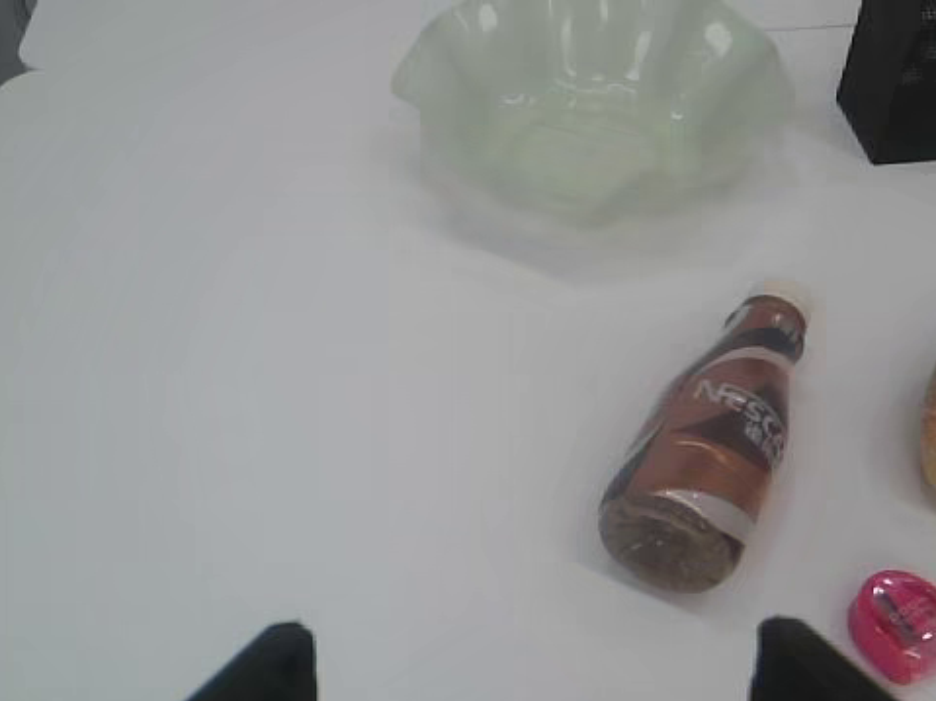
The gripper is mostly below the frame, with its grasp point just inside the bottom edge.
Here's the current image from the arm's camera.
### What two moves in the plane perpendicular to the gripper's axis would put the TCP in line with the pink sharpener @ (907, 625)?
right by 15 centimeters, down by 13 centimeters

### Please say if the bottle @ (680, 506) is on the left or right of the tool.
right

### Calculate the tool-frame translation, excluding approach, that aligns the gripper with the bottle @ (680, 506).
right by 6 centimeters, down by 8 centimeters

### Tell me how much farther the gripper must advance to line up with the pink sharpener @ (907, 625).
22 centimeters

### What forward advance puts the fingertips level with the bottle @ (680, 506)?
22 centimeters

